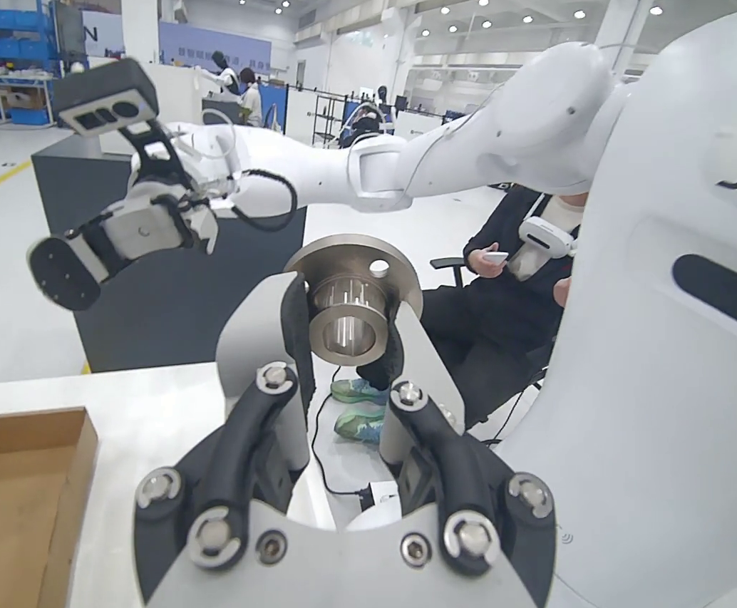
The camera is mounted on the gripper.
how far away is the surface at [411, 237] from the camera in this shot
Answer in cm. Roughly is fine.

355

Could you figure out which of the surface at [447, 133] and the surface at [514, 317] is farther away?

surface at [514, 317]

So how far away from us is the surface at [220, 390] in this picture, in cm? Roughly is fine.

55

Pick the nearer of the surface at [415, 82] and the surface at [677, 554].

surface at [677, 554]

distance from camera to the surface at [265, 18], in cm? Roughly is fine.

595

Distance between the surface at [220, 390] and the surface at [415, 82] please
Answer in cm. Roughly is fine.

750

